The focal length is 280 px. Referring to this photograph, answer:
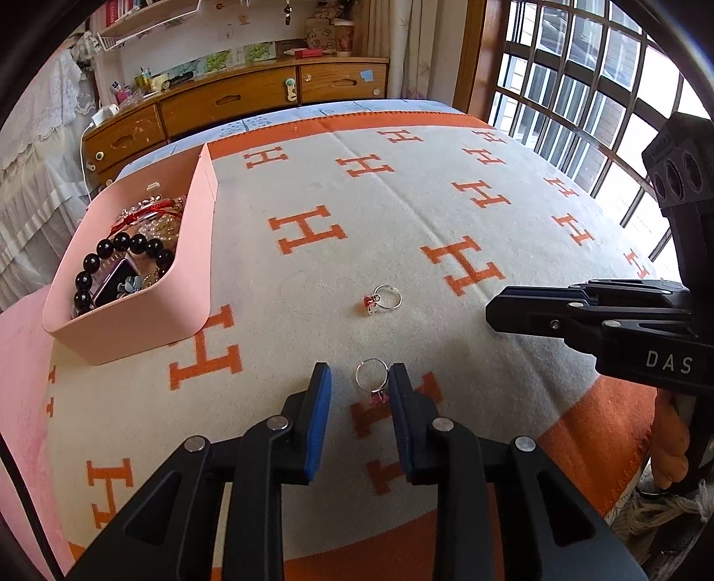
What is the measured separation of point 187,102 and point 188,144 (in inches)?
22.99

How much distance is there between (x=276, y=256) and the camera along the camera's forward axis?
17.5cm

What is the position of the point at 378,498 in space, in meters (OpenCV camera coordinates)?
(0.010, 0.084, 0.097)

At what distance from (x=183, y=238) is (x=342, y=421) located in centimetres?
12.3

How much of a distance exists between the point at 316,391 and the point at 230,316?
0.081 metres

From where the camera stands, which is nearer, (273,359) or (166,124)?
(273,359)

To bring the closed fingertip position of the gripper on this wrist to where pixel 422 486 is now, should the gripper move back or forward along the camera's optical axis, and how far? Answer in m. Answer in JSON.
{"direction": "back", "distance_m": 0.031}

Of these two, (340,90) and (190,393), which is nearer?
(190,393)

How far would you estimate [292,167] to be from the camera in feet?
0.813

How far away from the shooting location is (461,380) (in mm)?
129

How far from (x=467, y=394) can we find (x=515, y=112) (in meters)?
0.933

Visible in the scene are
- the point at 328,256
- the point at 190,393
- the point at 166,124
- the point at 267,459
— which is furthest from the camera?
the point at 166,124

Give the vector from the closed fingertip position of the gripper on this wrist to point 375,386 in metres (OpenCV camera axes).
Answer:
(0.010, 0.005, -0.003)

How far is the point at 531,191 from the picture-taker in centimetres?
25.1

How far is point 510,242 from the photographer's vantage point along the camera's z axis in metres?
0.193

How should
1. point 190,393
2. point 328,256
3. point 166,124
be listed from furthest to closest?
1. point 166,124
2. point 328,256
3. point 190,393

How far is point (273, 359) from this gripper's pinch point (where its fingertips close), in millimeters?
42

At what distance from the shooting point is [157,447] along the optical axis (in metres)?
0.100

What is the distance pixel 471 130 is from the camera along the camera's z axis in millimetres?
360

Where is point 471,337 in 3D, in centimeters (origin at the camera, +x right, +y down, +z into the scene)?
(6.5, 1.9, 14.3)

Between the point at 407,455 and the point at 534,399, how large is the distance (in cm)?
9.6

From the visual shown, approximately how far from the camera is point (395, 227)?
0.194 metres

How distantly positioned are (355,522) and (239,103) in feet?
3.488

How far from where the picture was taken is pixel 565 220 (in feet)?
0.735

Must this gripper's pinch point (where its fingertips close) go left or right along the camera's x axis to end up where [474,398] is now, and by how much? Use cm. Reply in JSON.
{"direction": "right", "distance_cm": 6.0}

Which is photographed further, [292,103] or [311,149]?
[292,103]

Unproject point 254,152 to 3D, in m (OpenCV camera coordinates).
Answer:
(-0.120, -0.179, 0.275)
